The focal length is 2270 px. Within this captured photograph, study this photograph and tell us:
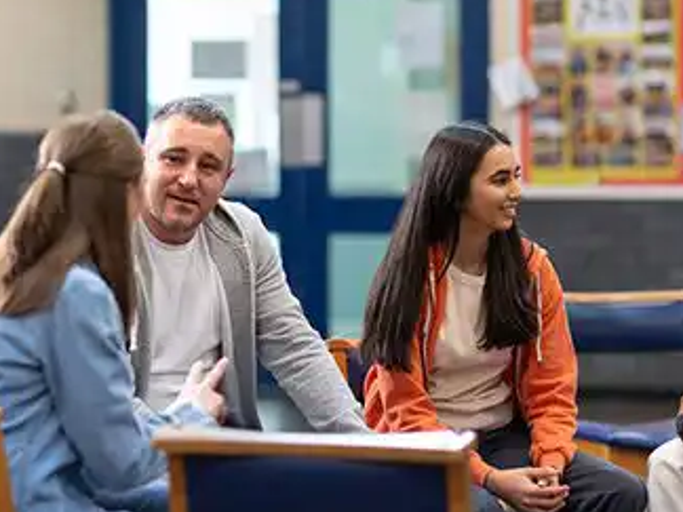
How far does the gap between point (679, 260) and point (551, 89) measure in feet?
3.11

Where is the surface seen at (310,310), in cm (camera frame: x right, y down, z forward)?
(-14, 25, 1045)

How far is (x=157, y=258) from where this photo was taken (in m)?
4.39

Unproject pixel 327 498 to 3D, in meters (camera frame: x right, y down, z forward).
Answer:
(-0.02, 0.33, 3.06)

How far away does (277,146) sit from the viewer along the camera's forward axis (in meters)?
10.6

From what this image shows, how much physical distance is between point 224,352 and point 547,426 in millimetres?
659

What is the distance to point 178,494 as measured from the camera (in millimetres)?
3125

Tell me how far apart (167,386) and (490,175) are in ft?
2.50

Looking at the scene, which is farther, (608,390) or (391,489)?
(608,390)

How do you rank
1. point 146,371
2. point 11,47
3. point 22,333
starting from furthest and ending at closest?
point 11,47, point 146,371, point 22,333

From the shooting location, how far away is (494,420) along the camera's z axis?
4.63 m

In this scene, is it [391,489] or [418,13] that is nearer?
[391,489]

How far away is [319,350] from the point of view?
4.51 meters

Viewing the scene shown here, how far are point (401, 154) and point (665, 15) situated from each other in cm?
139

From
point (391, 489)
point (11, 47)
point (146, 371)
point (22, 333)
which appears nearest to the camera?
point (391, 489)

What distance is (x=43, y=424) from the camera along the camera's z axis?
362 centimetres

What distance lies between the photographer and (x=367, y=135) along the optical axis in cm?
1046

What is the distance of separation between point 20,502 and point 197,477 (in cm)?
55

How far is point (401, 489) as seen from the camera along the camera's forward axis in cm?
303

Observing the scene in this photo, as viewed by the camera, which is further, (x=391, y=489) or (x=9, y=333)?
(x=9, y=333)

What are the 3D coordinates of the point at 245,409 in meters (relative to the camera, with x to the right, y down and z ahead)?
(-0.19, 0.30, 4.43)

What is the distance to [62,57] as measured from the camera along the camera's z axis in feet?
33.6

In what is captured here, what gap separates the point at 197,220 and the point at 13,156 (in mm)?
5638
